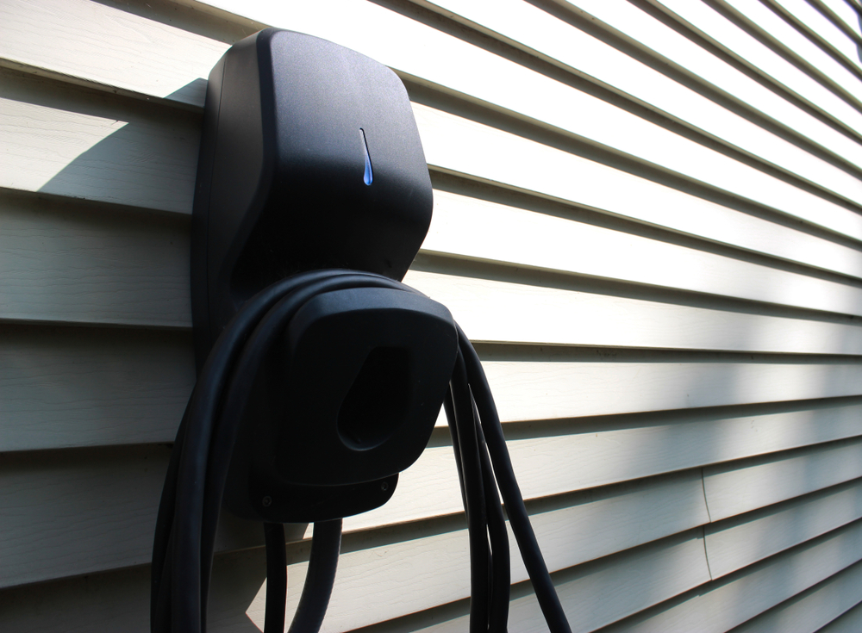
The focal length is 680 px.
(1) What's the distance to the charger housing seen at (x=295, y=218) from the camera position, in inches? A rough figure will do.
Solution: 23 in or so.
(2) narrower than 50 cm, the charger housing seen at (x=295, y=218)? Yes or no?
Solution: yes
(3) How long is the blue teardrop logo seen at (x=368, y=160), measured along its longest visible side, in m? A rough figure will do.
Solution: Roughly 0.05 m.
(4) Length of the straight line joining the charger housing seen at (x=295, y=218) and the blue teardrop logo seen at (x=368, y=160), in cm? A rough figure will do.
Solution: Roughly 9 cm.
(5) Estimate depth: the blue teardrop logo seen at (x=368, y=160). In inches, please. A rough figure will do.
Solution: Roughly 24 in from the viewpoint.
